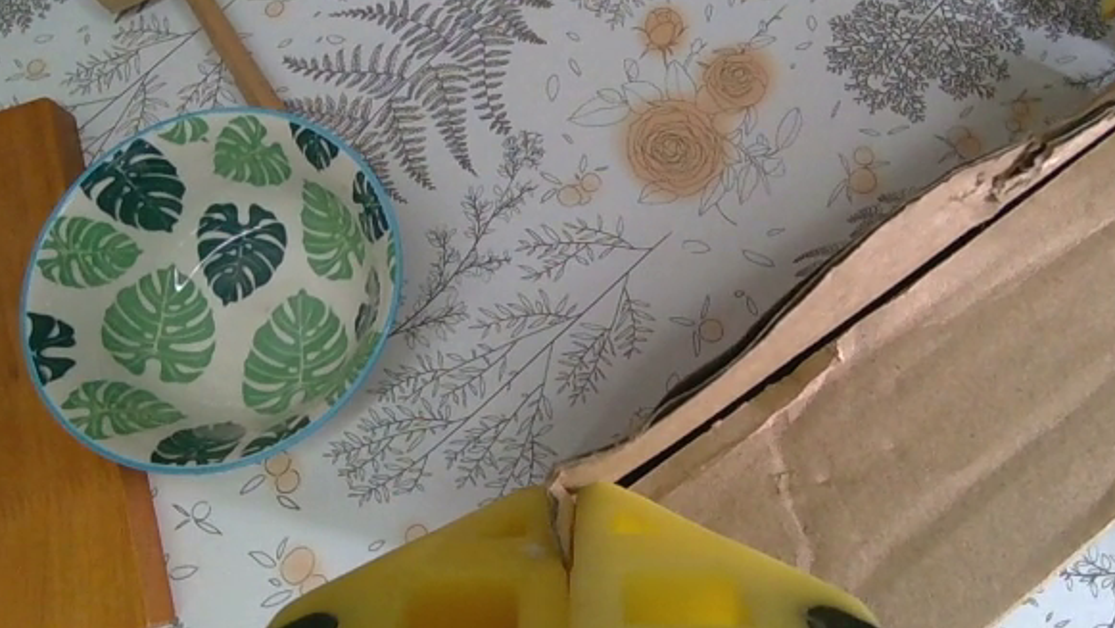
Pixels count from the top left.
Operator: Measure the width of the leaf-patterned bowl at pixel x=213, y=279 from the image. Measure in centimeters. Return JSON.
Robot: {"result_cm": 12.1}
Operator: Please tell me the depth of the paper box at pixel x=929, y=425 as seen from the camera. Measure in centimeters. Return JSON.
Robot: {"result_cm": 26.8}
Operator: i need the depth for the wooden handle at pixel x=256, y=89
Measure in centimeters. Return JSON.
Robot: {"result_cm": 30.7}
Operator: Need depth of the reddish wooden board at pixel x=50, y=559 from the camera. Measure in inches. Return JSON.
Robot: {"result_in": 9.8}
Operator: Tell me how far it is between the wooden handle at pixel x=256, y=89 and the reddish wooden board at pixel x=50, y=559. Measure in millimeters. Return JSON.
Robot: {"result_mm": 186}
